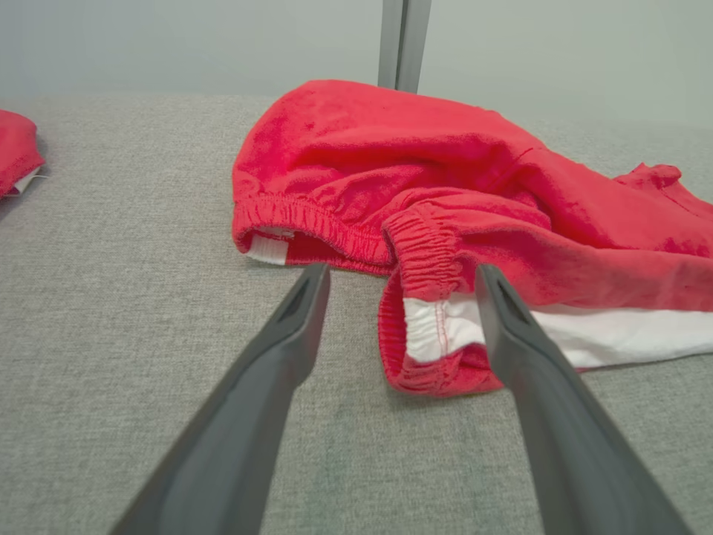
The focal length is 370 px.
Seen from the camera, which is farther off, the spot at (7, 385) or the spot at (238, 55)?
The spot at (238, 55)
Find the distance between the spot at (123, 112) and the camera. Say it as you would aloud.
Thirty-two centimetres
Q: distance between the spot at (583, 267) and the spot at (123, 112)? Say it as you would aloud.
Thirty-seven centimetres
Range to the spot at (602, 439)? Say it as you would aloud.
Six centimetres
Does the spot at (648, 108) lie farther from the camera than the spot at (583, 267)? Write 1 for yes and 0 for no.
1
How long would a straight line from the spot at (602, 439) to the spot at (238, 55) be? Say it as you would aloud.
Seventy centimetres
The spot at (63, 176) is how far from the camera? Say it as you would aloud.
Twenty-four centimetres
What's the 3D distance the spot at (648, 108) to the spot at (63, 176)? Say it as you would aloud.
Ninety-nine centimetres
